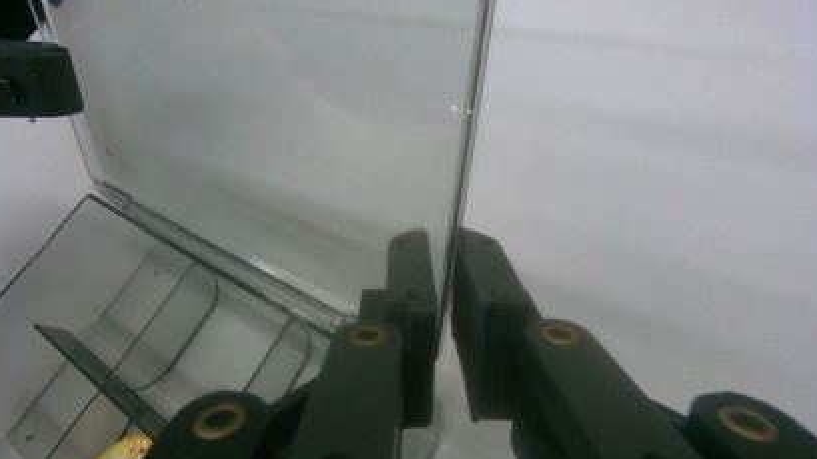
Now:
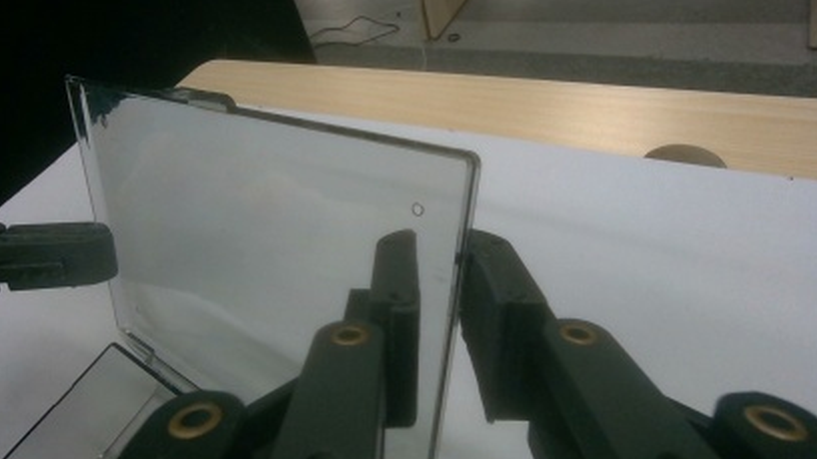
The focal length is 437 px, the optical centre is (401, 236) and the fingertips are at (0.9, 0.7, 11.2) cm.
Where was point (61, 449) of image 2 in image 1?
[49, 307]
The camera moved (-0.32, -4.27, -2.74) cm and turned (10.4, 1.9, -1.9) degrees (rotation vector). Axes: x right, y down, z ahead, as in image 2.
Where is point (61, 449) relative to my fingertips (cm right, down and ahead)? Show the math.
In image 1: (49, 307)
Lens distortion: small
Corrected for the turn = (49, 307) rotated by (-10.4, -1.9, 1.9) degrees = (4, 382)
Shift in y = 382 - 449 = -67 px
Pixels from centre = 382 - 236 = 146 px
Depth = (focal length * move down - pixels from centre * move ahead) / shift = (437 * (-4.27) - 146 * (-2.74)) / (-67) = (-1865.99 - (-400.04)) / (-67) = -1465.95 / (-67) = 21.9 cm
Right of the camera ≈ -17.3 cm
Down from the camera ≈ 10.8 cm
Offset = (right, down, depth) - fingertips = (-17.3, 10.8, 21.9) - (0.9, 0.7, 11.2) = (-18.2, 10.1, 10.7) cm
Would the fingertips close on that exact spot? no
